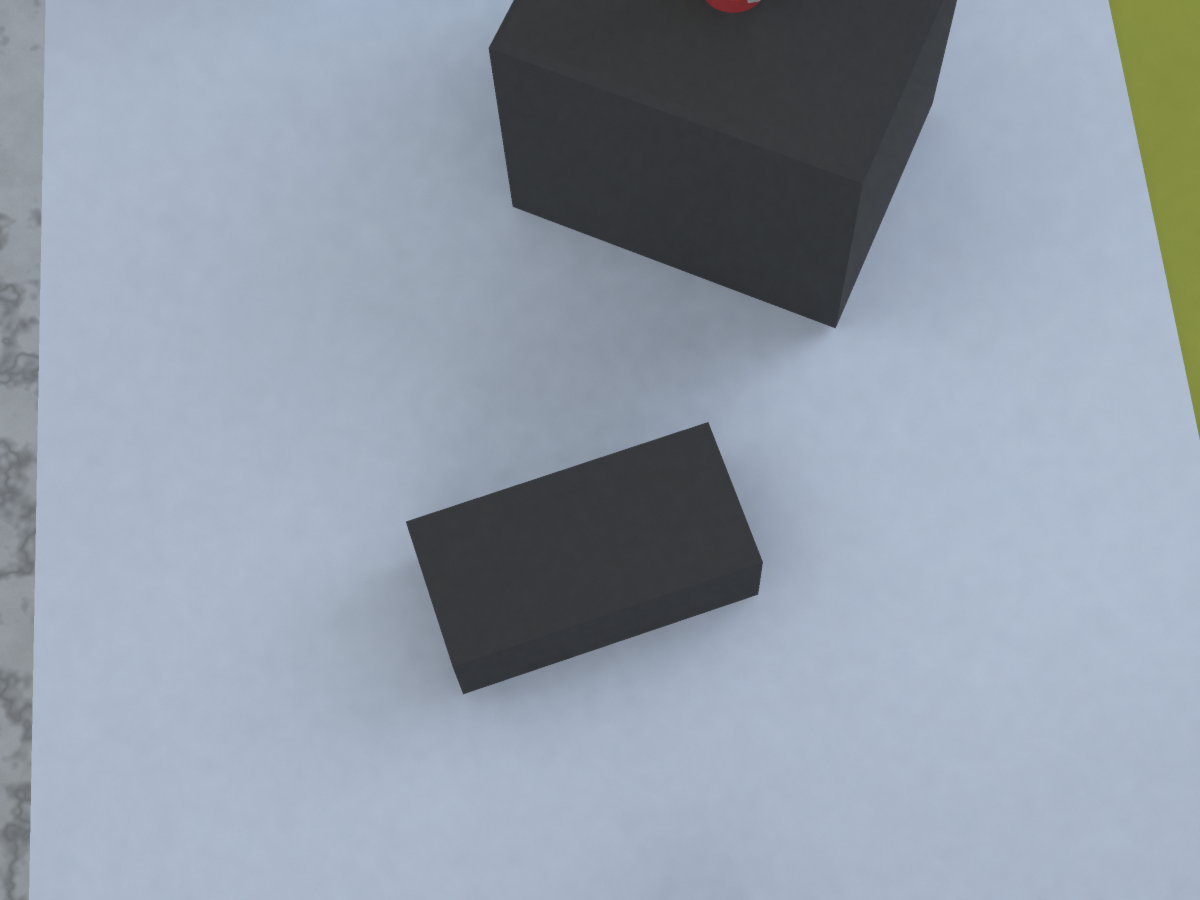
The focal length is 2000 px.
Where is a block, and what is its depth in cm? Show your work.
Location: (586, 557)
Opposite edges: (434, 608), (740, 505)
Span in pixels = sqrt((740 - 434)^2 + (608 - 505)^2) = 323 px
True span: about 7.7 cm
Depth = focal length * true span / span in pixels = 2000 * 7.7 / 323 = 47.7 cm
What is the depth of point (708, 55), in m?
0.463
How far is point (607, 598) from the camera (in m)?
0.475
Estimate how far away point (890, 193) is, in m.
0.529
